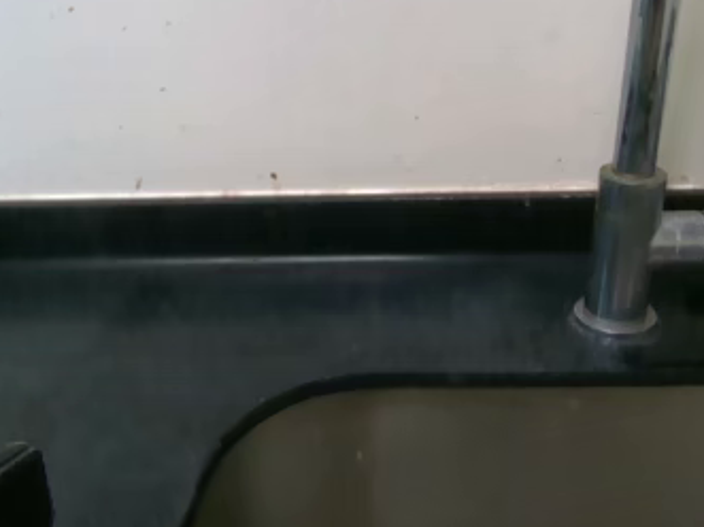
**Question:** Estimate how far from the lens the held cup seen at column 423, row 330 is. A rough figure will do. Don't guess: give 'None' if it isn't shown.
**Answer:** None

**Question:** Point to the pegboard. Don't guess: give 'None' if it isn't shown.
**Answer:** None

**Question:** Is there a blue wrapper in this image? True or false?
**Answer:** False

**Question:** At which pixel can you see a tall faucet, and how far away, in inches? Don't guess: give 'None' if it isn't shown.
**Answer:** column 632, row 143, 15 inches

**Question:** Checking: how far is the point at column 688, row 149 from the point at column 58, row 143? A rough figure will do.
**Answer:** 18 inches

